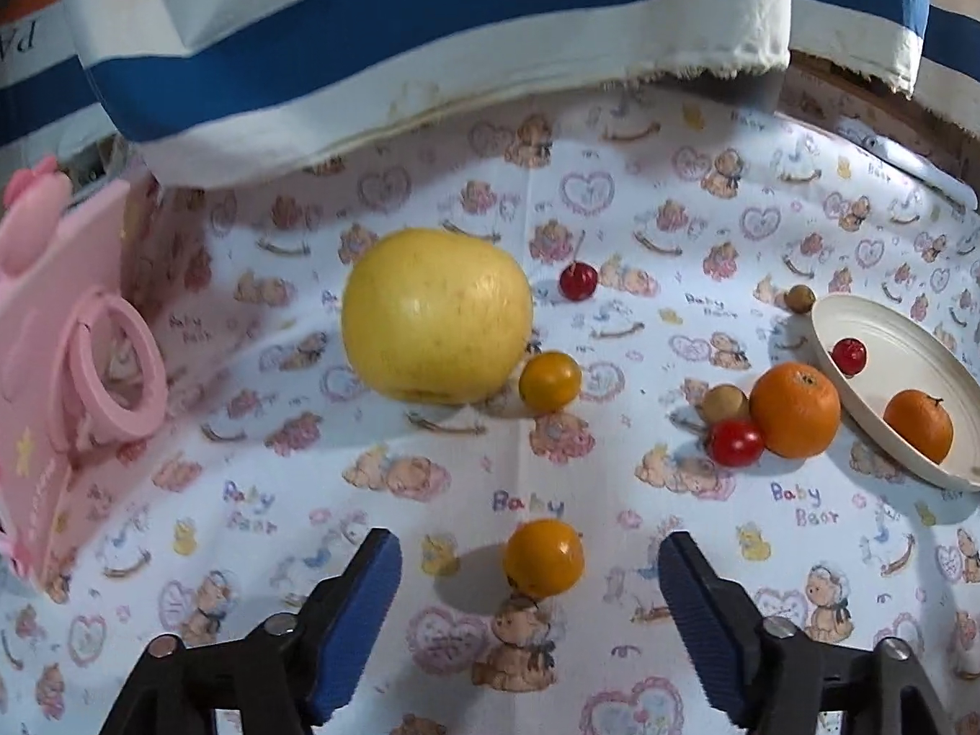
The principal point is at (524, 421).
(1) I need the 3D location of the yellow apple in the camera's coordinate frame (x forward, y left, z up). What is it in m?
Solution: (0.155, 0.032, 0.041)
